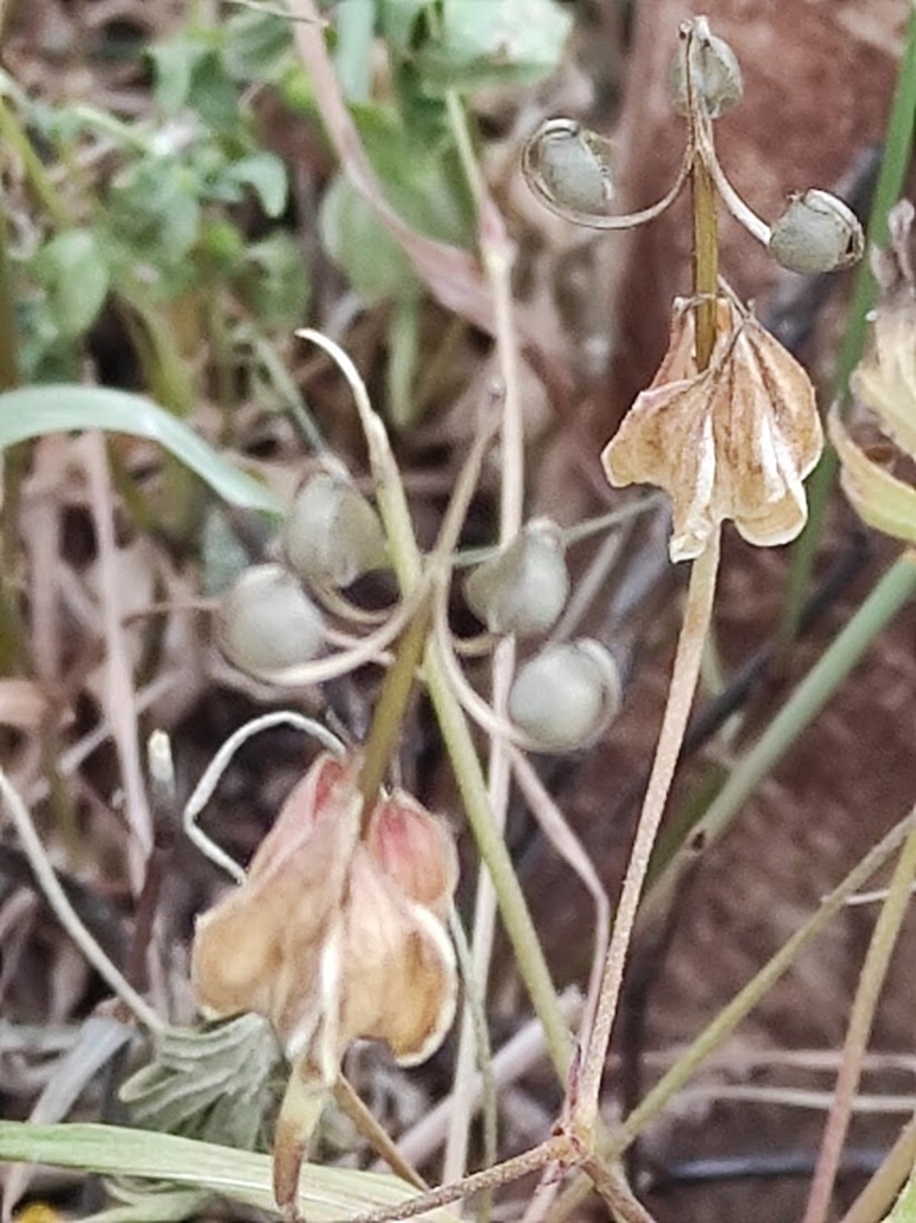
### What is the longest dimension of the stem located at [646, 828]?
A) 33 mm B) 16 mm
B)

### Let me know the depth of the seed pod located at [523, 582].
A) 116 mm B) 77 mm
B)

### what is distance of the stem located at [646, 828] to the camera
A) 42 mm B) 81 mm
B)

